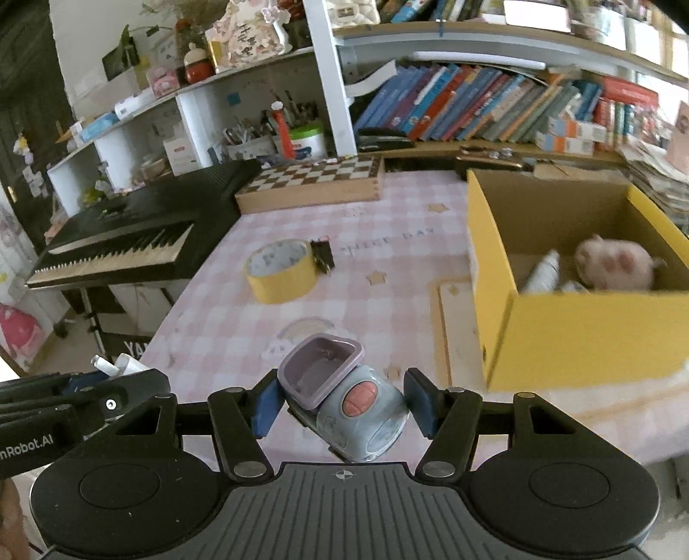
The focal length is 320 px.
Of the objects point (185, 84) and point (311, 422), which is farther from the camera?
point (185, 84)

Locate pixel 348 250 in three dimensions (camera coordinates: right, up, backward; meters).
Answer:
(0.003, 0.069, -0.460)

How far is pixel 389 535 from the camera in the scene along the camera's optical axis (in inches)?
1.51

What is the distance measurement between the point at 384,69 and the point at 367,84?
0.165 feet

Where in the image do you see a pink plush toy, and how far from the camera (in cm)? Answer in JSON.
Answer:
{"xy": [616, 265], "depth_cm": 25.4}

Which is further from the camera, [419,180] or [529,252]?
[419,180]

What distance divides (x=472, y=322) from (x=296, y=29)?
68.8 centimetres

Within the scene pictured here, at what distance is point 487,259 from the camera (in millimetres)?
263

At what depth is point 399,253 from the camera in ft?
1.424

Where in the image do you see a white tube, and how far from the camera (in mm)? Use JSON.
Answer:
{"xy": [545, 272], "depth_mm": 308}

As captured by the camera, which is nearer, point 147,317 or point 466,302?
point 466,302

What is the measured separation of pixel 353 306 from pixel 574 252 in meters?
0.313

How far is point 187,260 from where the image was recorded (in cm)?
51.7

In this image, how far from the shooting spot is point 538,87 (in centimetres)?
52.7

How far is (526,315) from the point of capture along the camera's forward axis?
18.4cm

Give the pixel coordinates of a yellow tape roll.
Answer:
[282,269]

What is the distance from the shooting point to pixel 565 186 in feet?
1.002

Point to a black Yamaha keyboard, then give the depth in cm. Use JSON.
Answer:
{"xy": [129, 246], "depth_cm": 62.2}

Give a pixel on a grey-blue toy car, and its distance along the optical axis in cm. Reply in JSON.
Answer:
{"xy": [353, 409], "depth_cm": 11.2}

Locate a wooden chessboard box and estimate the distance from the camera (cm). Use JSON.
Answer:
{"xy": [312, 183], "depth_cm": 56.3}

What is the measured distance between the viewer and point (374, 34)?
50.6cm

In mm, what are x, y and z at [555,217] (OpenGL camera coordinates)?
(263, 101, -333)

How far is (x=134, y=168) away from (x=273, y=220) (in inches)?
31.56
